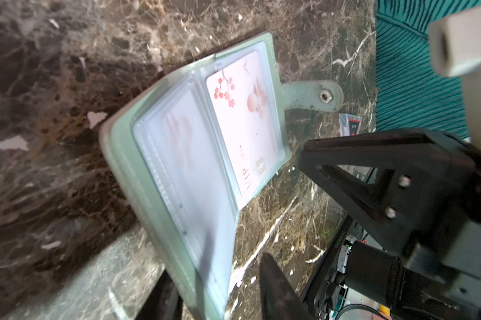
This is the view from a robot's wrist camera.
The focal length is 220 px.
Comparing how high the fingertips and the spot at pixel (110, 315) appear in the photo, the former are higher.
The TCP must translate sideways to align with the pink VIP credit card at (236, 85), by 0.5 inches to the right.
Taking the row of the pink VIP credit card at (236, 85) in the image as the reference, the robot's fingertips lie below it.
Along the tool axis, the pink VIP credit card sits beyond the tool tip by 3.3 inches.
